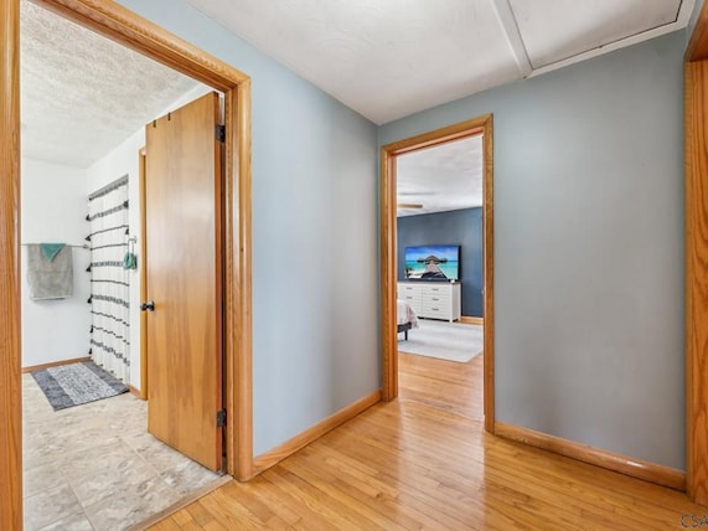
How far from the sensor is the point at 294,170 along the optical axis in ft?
6.94

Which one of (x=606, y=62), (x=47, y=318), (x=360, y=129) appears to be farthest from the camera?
(x=47, y=318)

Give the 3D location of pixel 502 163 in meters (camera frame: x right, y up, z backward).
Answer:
(1.02, 0.70, -2.20)

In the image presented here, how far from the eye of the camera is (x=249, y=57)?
6.04ft

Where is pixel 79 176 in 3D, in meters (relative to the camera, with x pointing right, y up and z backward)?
(-3.50, 1.13, -4.30)

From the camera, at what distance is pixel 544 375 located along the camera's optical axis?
6.70 feet

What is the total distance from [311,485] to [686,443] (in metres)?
1.94

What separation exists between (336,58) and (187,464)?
257 cm

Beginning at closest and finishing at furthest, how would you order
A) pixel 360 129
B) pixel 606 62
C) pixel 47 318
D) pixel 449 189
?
pixel 606 62 → pixel 360 129 → pixel 47 318 → pixel 449 189

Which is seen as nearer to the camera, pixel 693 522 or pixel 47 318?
pixel 693 522

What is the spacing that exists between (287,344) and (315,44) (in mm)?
1753

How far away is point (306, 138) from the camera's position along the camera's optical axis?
2.21 m

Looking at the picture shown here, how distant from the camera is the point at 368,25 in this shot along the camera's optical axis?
1.66 meters

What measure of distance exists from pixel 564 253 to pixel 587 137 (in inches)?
27.6

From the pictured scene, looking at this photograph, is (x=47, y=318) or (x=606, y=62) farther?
(x=47, y=318)

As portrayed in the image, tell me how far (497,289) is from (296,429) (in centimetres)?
163

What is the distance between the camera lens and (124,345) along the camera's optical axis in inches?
131

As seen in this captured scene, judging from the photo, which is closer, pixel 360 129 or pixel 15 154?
pixel 15 154

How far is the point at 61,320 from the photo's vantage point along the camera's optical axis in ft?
13.7

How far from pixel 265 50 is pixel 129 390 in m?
3.19

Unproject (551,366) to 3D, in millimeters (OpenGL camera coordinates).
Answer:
(1249, -639, -2021)

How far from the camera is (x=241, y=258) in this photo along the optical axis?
1.81 meters

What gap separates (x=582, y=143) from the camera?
75.4 inches
